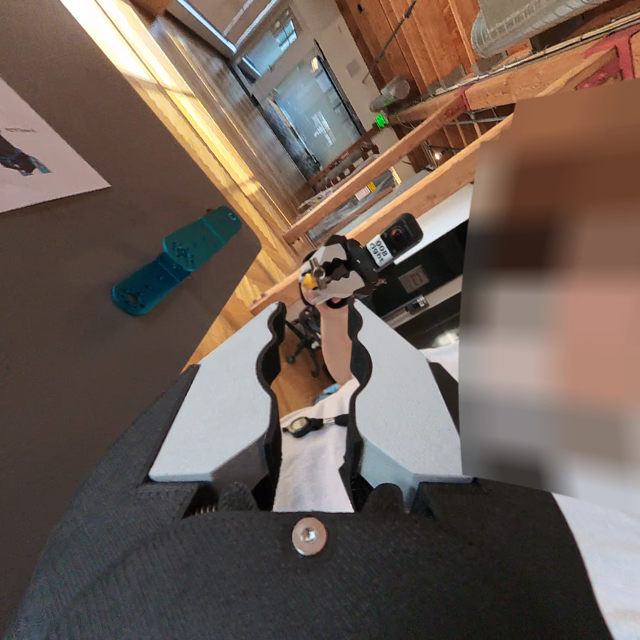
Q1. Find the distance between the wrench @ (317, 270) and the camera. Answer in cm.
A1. 31.1

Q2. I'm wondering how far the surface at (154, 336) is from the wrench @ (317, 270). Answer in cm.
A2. 16.7

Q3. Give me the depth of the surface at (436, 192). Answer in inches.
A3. 83.9

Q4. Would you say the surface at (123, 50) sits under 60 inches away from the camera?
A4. no

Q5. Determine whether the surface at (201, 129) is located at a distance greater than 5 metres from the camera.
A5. no

